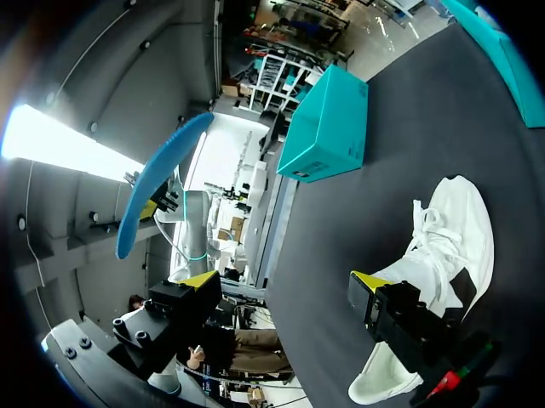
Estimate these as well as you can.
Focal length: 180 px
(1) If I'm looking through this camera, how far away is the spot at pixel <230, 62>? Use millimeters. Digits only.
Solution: 2399
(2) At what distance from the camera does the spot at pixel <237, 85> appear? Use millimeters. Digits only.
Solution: 3652
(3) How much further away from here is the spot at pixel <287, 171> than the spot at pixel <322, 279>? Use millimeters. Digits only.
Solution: 187
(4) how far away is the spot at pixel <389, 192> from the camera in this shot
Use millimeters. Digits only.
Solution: 306
